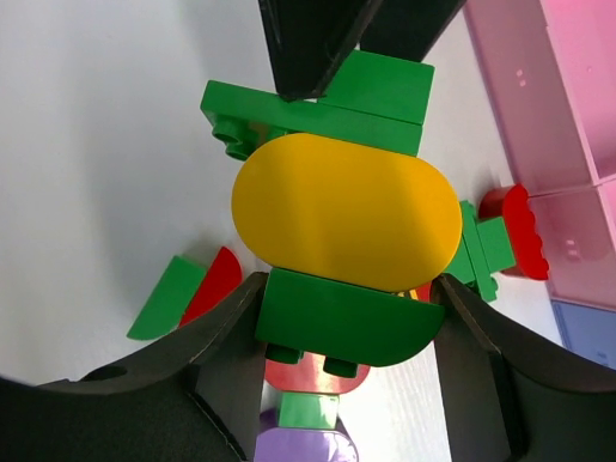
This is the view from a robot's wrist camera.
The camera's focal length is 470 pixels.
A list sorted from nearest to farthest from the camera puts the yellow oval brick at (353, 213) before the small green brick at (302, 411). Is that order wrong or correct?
correct
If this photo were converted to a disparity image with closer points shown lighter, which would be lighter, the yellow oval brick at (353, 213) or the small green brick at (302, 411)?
the yellow oval brick
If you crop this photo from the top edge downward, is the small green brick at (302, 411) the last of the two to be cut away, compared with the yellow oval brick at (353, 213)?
yes
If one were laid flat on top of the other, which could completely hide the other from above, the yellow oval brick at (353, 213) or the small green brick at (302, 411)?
the yellow oval brick
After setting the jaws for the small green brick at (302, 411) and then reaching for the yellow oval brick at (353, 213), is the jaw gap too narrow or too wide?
too narrow
